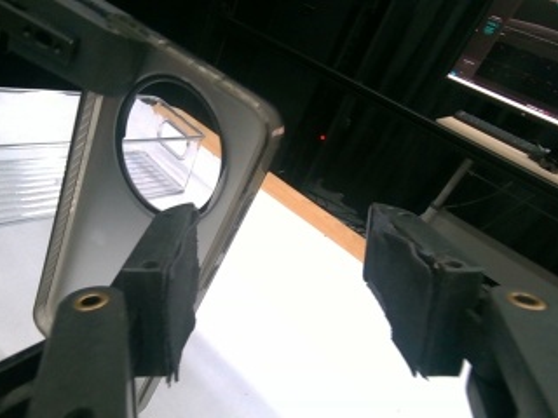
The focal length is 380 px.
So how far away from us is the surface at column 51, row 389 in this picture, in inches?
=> 1.7
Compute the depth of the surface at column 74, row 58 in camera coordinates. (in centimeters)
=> 11.8
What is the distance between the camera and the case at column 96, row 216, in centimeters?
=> 14.7
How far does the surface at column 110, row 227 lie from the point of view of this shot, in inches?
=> 5.8
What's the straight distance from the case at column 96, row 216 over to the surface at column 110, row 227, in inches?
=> 0.3
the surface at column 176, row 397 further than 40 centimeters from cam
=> Nope
